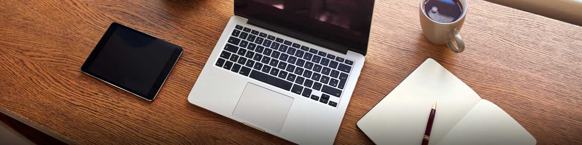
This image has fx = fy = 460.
> the black tablet at (132,61), width
[inches] Roughly is fine.
5
> the laptop trackpad, width
[inches] Roughly is fine.
4
> How long does the laptop keyboard measure from end to end? [inches] Roughly is fine.
11
> The laptop hinge — real length? [inches] Roughly is fine.
10
> how long is the spacebar key at (271,80)
[inches] Roughly is fine.
3
> If I'm looking through this camera, how far away is the spacebar key at (271,80)? [inches] Roughly is fine.
38
> Tell me the distance from the viewpoint to the laptop keyboard. [inches] Roughly is fine.
38
